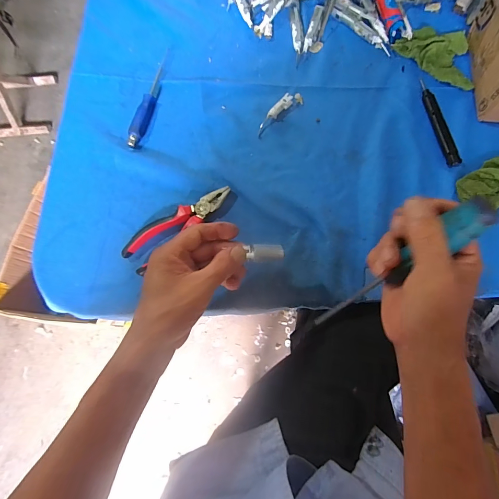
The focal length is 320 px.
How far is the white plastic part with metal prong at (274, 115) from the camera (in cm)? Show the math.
Edges: (258, 131), (294, 96)
Physical size ≈ 8.0 cm
Size in pixels = √((294 - 258)² + (131 - 96)²) = 50 px
Distance from the camera = focal length · physical size / size in pixels = 320 · 8.0 / 50 = 51.2 cm
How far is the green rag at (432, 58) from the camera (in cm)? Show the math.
Edges: (394, 51), (469, 78)
Physical size ≈ 13.8 cm
Size in pixels = √((469 - 394)² + (78 - 51)²) = 80 px
Distance from the camera = focal length · physical size / size in pixels = 320 · 13.8 / 80 = 55.2 cm
